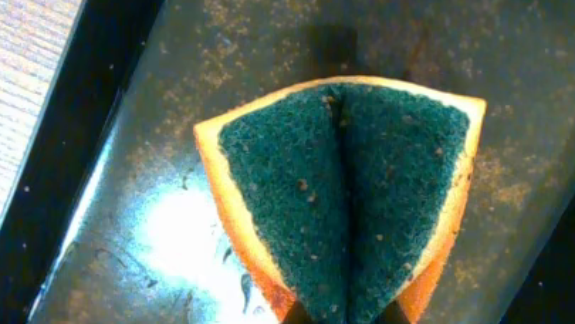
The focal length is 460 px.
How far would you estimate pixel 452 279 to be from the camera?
184mm

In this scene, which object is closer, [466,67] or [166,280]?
[466,67]

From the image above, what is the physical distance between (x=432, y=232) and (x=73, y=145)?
0.412ft

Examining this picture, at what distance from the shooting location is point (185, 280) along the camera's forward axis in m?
0.190

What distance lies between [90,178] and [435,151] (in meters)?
0.139

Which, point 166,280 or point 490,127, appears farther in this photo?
point 166,280

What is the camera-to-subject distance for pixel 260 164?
0.090 metres

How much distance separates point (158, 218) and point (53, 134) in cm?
5.2

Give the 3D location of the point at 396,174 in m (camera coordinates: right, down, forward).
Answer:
(0.021, 0.002, 0.085)

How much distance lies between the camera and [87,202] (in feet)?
0.603

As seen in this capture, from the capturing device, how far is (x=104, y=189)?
18.2 centimetres

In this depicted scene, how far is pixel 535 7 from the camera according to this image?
0.520ft

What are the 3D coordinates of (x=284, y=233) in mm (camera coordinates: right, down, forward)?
(0, 13, 84)

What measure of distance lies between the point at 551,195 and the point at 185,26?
0.507 ft

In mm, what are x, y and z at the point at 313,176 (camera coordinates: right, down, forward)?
(5, 3, 88)

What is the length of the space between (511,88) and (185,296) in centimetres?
15.1

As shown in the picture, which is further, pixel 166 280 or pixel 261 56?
pixel 166 280

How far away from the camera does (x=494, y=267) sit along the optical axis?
0.182m

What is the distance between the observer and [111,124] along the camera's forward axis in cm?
17.5

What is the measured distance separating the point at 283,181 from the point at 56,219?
119 mm

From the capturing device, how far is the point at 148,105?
17.4 cm
